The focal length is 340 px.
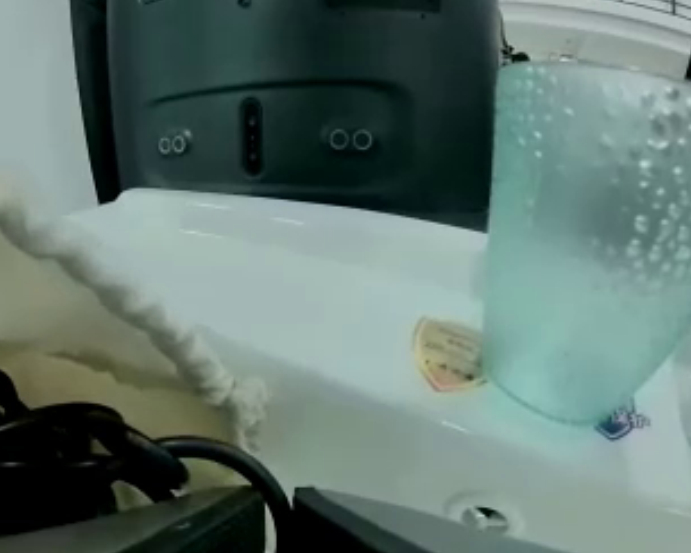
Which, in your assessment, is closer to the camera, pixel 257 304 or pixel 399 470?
pixel 399 470

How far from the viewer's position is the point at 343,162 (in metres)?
0.382

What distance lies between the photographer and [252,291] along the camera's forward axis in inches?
6.63

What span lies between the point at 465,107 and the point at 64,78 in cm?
50.1

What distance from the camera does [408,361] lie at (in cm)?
13.1

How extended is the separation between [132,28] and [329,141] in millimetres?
317

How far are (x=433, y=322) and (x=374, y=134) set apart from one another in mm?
280

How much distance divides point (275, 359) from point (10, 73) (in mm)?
490

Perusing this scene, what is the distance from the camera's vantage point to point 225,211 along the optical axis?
0.237m

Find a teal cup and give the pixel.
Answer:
[619,234]

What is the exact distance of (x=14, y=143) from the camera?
0.982 feet

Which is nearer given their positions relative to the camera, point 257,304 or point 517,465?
point 517,465

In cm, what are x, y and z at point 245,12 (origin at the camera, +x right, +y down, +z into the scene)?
(-9.8, -29.8, 32.7)

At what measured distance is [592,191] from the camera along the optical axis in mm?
77

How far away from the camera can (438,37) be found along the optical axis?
12.90 inches

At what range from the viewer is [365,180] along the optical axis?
1.269 feet

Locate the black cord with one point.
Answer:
(50, 434)

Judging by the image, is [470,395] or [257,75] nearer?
[470,395]

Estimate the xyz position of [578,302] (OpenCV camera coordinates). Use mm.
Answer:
(66, 6, 90)
